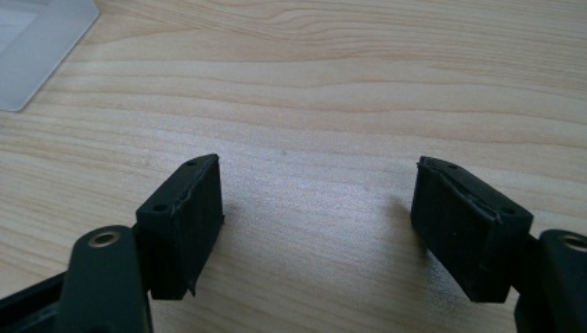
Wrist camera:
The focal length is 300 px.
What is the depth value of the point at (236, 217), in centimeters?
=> 11
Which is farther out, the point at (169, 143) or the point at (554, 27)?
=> point at (554, 27)
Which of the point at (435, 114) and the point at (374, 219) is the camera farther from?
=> point at (435, 114)
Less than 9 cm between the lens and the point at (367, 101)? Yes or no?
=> no
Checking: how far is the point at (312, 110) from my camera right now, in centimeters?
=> 13
